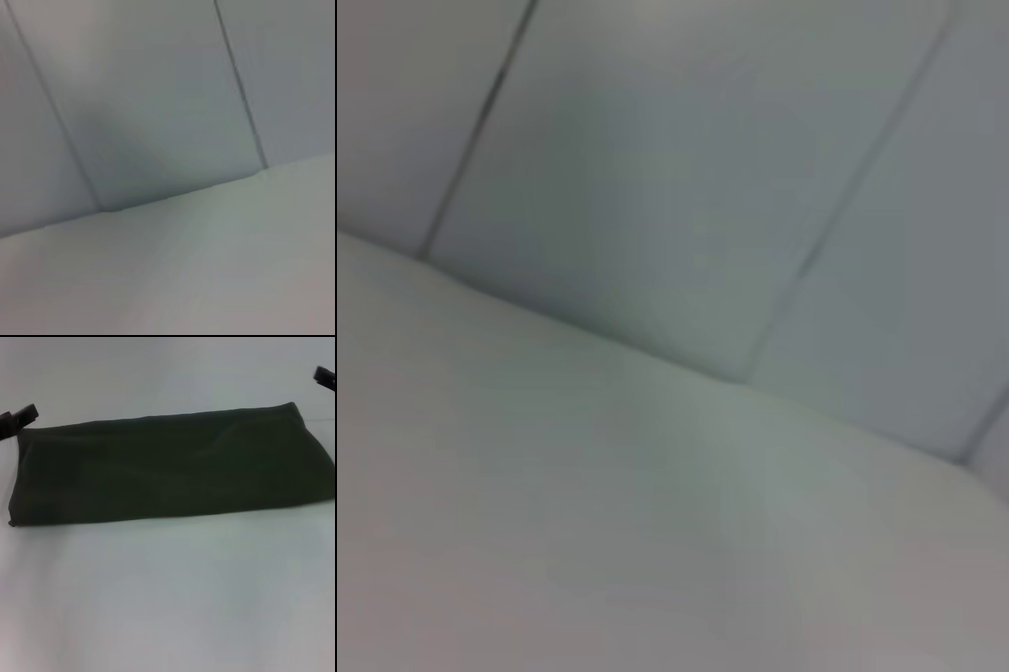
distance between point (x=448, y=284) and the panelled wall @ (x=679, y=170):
24.8 centimetres
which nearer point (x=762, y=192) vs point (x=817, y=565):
Point (x=817, y=565)
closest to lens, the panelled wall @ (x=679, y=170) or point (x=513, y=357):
Point (x=513, y=357)
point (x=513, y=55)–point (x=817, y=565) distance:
49.3 centimetres
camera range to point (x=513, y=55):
74.4 centimetres
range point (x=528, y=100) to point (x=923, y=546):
52.7 centimetres
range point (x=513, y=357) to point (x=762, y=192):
32.8 centimetres
